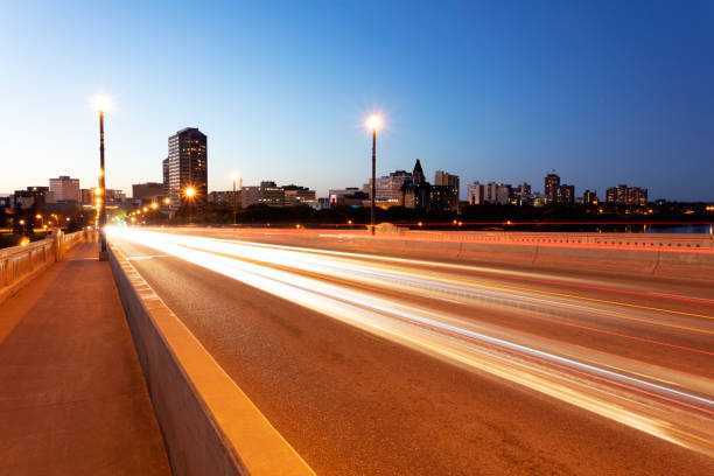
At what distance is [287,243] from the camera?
39969 mm

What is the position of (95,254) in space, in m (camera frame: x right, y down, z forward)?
(-15.87, 1.02, 27.88)

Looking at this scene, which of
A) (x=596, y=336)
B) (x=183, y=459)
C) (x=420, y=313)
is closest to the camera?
(x=183, y=459)

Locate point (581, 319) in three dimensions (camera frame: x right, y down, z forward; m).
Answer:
(4.20, 1.52, 8.60)

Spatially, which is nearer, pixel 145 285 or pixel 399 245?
pixel 145 285

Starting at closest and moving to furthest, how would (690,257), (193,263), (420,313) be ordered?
1. (420,313)
2. (690,257)
3. (193,263)

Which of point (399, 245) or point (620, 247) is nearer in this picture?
point (620, 247)

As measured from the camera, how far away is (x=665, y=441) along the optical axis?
3.91 meters

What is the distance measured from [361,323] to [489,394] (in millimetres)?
3678

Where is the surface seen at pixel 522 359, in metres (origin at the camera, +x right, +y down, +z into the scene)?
(2.21, 1.63, 6.15)

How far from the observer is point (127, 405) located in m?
5.19

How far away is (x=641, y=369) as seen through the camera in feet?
18.8

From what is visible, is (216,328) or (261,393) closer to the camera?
(261,393)

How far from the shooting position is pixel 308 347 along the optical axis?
276 inches

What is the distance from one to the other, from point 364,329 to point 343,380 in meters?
2.48

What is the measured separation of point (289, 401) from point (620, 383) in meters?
3.73

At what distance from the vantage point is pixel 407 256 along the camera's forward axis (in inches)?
955

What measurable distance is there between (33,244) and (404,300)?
46.9 ft

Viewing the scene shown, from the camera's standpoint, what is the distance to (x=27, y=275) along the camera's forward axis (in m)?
14.9

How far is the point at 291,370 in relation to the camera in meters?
5.95

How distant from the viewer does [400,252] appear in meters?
27.0

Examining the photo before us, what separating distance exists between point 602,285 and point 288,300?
884 cm

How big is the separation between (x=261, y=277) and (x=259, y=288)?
9.07 feet
